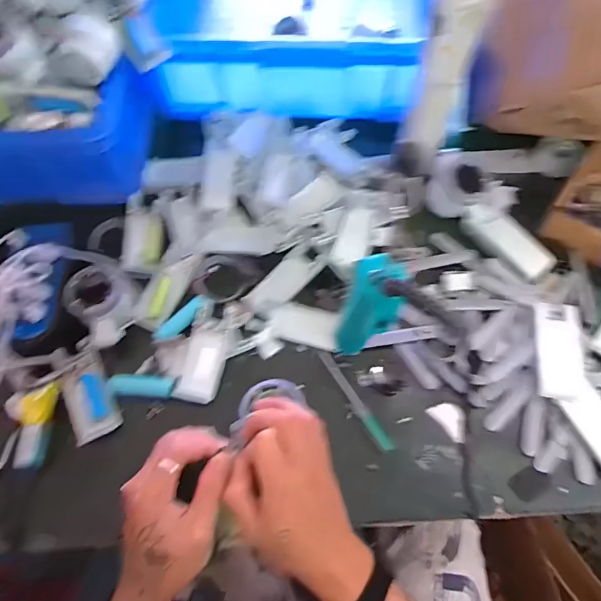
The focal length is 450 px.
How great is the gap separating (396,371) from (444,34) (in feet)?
1.11

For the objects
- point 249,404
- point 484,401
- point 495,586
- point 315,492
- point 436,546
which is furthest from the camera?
point 495,586

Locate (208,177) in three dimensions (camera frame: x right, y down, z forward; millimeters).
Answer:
(-115, -152, 563)

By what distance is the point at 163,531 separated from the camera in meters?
0.36

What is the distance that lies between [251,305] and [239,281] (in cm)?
3.1

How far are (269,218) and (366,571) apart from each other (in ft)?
1.24

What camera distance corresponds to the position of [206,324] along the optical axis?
48.8cm

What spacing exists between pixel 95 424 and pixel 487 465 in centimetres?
39.2

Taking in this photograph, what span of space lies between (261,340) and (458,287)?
0.23 meters

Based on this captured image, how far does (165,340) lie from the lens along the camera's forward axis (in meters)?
0.48

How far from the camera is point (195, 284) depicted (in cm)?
52.1

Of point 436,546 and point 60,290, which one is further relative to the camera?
point 436,546

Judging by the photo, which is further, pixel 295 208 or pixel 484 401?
pixel 295 208

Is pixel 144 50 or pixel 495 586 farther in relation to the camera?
pixel 495 586

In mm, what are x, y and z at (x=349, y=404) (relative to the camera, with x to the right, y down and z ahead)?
(50, 105, 461)

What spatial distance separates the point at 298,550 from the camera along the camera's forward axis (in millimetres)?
361

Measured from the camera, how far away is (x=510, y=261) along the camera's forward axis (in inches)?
20.59

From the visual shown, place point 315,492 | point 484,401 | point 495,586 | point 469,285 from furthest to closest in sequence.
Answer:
1. point 495,586
2. point 469,285
3. point 484,401
4. point 315,492

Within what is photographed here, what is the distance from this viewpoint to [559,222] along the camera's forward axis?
54.2cm

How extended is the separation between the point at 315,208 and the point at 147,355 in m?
0.26

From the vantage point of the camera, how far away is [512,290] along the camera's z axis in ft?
1.68

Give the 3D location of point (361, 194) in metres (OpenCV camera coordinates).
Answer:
(0.076, -0.132, 0.563)

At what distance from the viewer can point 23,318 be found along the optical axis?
0.45 meters
